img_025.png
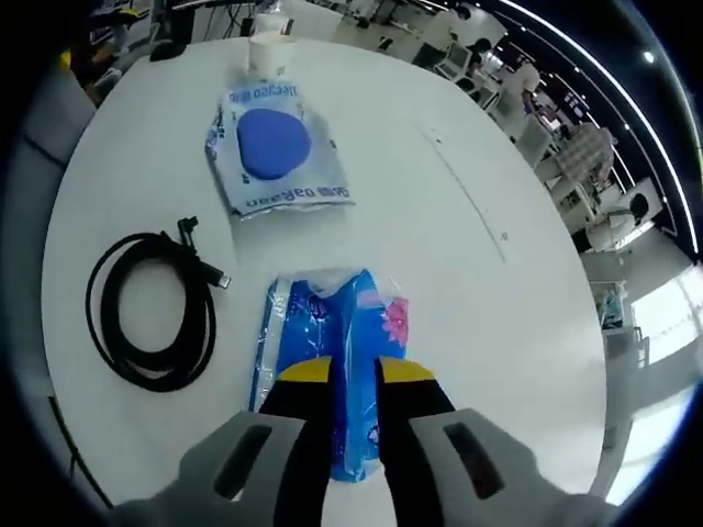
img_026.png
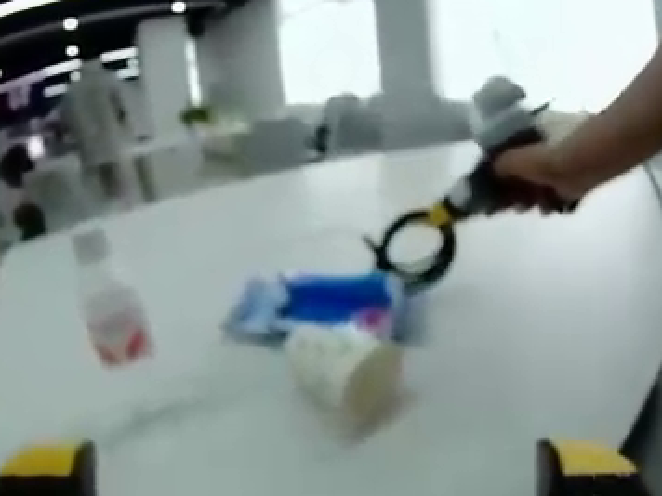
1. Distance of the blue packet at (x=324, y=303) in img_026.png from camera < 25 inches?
Yes.
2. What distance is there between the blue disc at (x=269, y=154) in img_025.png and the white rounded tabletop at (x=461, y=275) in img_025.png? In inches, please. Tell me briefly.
Looks like 9.2 inches.
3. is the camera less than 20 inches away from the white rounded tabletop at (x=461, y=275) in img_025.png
Yes.
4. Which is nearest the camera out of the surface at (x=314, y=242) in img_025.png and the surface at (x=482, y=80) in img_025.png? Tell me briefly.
The surface at (x=314, y=242) in img_025.png.
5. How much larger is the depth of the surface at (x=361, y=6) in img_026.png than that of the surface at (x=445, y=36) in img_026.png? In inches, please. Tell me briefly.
23.6 inches more distance.
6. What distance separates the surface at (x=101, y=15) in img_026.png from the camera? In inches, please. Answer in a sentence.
Its depth is about 153.1 inches.
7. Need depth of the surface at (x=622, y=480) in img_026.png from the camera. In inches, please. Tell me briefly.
2.6 inches, roughly.
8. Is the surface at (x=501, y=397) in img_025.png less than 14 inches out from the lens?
Yes.
